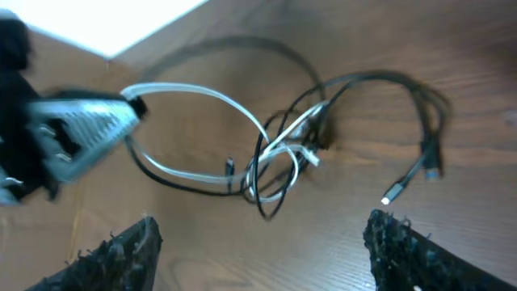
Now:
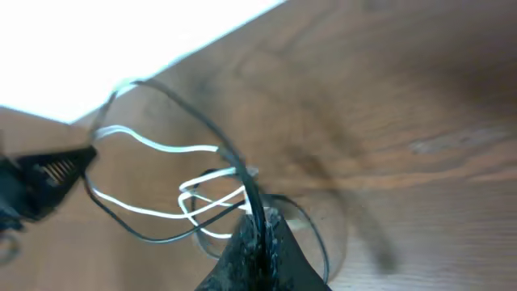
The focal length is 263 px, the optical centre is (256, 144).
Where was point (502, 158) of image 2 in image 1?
out of view
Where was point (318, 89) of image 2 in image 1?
[388, 31]
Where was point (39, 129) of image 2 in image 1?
[84, 60]
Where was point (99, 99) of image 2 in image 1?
[139, 33]
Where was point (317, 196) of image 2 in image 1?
[366, 160]
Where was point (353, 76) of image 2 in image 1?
[440, 16]
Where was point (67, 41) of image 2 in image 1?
out of view
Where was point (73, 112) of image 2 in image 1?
[115, 46]
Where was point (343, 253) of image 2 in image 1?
hidden
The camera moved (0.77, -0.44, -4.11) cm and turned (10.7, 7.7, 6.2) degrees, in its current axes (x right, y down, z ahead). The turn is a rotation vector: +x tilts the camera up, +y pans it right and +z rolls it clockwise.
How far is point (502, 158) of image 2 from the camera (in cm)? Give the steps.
Match in image 1: out of view, so can't triangulate
Depth by eye ≈ 25.0 cm
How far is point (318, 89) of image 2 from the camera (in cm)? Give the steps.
Match in image 1: (388, 31)
Lens distortion: small
Corrected for the turn = (388, 31) rotated by (-10.7, -7.7, -6.2) degrees = (331, 79)
Parallax in x = 331 - 318 = 13 px
Pixels from centre = 331 - 256 = 75 px
Depth = (focal length · move right - pixels from centre · move ahead) / parallax = (263 · 0.77 - 75 · (-4.11)) / 13 = (202.51 - (-308.25)) / 13 = 510.76 / 13 = 39.3 cm
